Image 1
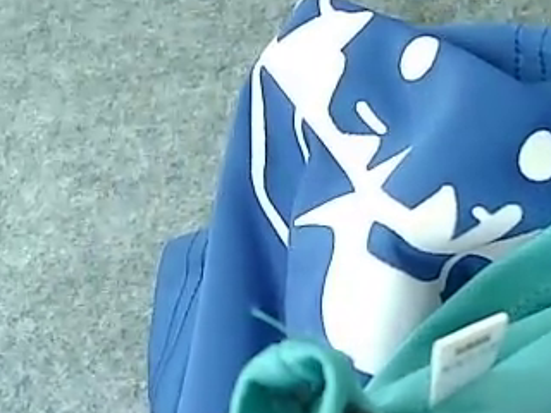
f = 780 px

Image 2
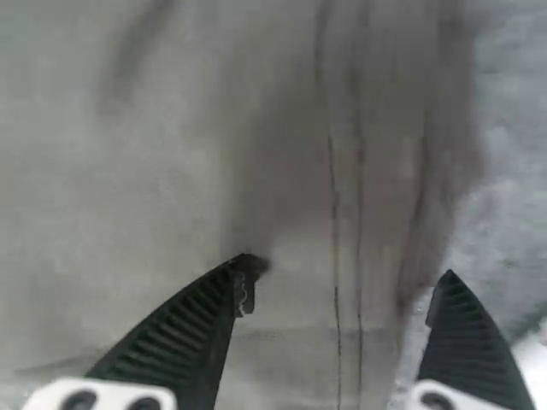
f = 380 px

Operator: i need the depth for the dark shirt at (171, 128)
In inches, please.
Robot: 4.5 inches
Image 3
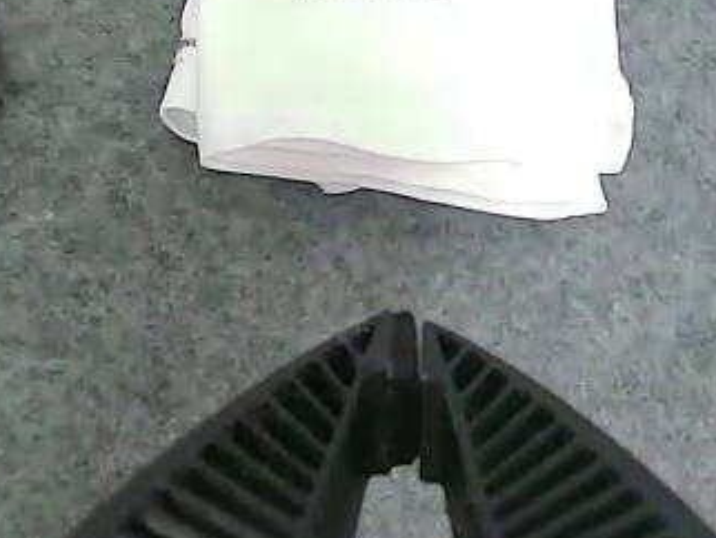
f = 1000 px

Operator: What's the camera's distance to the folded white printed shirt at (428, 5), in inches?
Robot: 12.6 inches
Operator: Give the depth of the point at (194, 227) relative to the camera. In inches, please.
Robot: 12.2 inches
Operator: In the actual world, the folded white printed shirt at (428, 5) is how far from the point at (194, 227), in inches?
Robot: 4.0 inches
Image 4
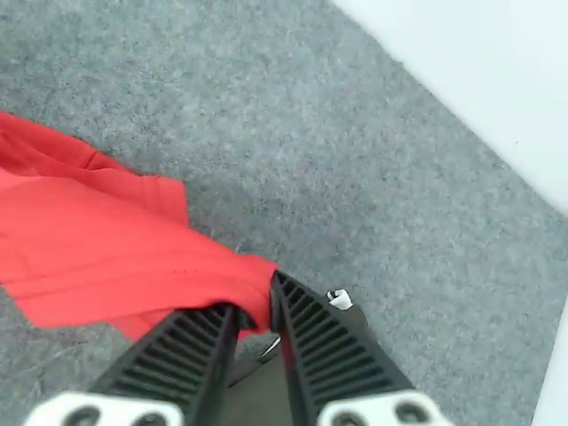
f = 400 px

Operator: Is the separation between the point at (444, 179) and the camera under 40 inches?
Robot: Yes
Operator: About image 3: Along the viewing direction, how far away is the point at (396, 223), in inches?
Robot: 13.0 inches
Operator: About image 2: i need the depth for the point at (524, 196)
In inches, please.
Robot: 5.0 inches
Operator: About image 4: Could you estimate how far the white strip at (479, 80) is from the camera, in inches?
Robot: 15.8 inches
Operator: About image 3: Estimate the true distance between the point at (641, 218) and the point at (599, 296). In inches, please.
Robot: 1.4 inches
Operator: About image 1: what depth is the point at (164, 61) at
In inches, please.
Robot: 12.3 inches
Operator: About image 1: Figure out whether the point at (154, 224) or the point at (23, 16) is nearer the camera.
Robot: The point at (154, 224)
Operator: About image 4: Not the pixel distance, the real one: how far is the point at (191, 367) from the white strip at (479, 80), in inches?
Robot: 16.2 inches
